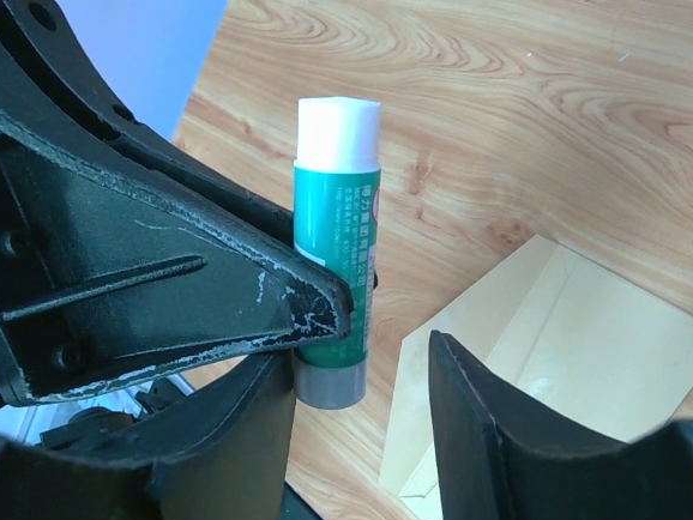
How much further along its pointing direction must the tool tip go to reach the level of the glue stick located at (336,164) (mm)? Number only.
6
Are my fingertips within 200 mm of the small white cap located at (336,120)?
Yes.
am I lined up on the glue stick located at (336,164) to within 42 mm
No.
